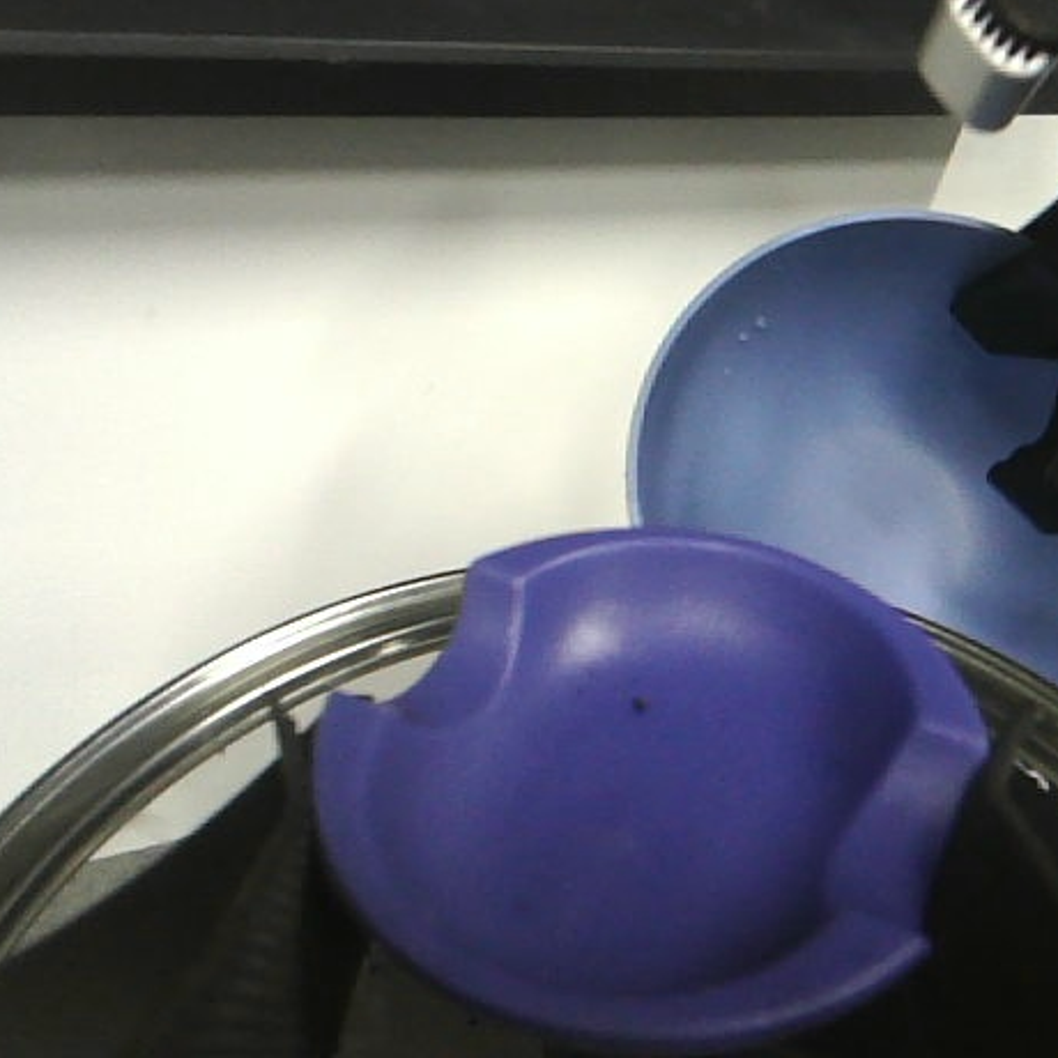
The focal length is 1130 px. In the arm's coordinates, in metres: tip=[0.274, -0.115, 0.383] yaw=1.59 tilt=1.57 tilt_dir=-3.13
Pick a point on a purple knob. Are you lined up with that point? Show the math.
Purple knob: at (629, 840)
Where the gripper would land if lowered straight down: (648, 782)
Error right in the picture ≈ -0.002 m
Error up in the picture ≈ -0.012 m
Picture right, in the arm's axes = (cos(yaw), sin(yaw)) = (cos(1.59), sin(1.59)) = (-0.019, 1.000)
Picture up, in the arm's axes = (-sin(yaw), cos(yaw)) = (-1.000, -0.019)
Move = error right * picture right + error up * picture up = -0.002 * (-0.019, 1.000) + (-0.012) * (-1.000, -0.019) = (0.012, -0.002) m
New position = tip + move = (0.274, -0.115) + (0.012, -0.002) = (0.286, -0.117) m
Distance to move = sqrt(0.012^2 + (-0.002)^2) = 0.012 m
Lined up (within 0.02 m)? 0.012 < 0.02, so yes
